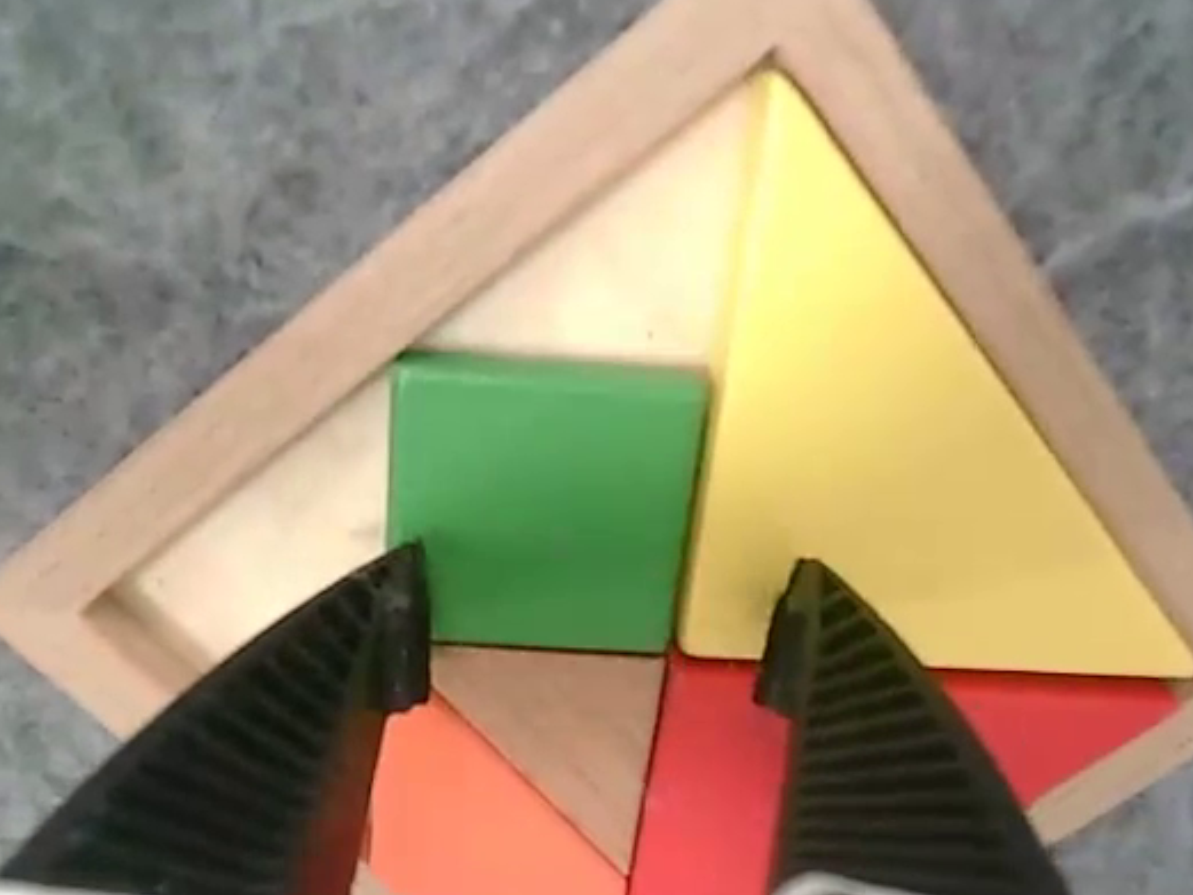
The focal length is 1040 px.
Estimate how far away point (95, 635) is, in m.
0.132
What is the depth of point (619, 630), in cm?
13.3
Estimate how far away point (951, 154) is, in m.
0.116
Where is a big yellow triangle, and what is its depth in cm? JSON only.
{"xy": [889, 463], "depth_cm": 12.7}
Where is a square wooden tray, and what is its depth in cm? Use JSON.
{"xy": [456, 257], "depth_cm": 11.8}
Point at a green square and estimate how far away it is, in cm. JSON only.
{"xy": [550, 502], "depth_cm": 12.7}
